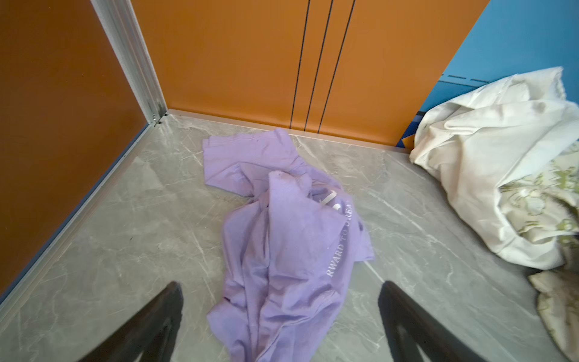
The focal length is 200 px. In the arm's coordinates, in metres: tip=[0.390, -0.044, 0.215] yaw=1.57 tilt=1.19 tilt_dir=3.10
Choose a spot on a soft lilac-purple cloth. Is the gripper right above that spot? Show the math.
Soft lilac-purple cloth: at (296, 238)
Spot straight below the gripper: (263, 336)
Gap right in the picture ≈ 0.034 m
Gap up in the picture ≈ 0.090 m
Picture right, in the arm's axes = (cos(yaw), sin(yaw)) = (cos(1.57), sin(1.57)) = (0.001, 1.000)
Picture up, in the arm's axes = (-sin(yaw), cos(yaw)) = (-1.000, 0.001)
Move = gap right × picture right + gap up × picture up = 0.034 × (0.001, 1.000) + 0.090 × (-1.000, 0.001) = (-0.090, 0.034) m
Target = tip + move = (0.390, -0.044) + (-0.090, 0.034) = (0.300, -0.010) m
Distance to move = √((-0.090)² + 0.034²) = 0.096 m
Lined up (within 0.02 m)? 0.096 ≥ 0.02, so no
